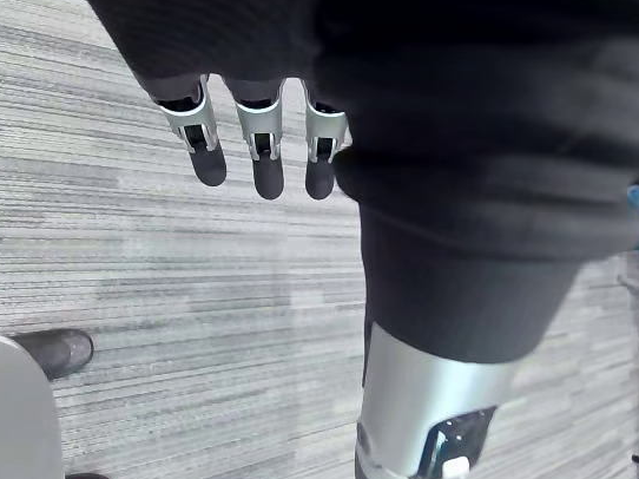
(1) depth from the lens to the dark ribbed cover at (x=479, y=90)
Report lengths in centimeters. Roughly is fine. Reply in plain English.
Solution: The camera sees the dark ribbed cover at (x=479, y=90) at a depth of 5 cm.
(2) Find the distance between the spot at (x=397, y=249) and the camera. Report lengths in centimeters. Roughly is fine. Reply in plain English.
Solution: The z-distance from the camera to the spot at (x=397, y=249) is 7 cm.
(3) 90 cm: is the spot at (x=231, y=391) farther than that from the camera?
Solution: No
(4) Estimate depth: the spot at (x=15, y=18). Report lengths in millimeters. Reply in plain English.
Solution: The depth of the spot at (x=15, y=18) is 500 mm.
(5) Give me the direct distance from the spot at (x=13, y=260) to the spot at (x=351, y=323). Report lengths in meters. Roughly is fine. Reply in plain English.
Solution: The spot at (x=13, y=260) and the spot at (x=351, y=323) are 0.52 m apart.
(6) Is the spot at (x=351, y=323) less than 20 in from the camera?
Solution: No
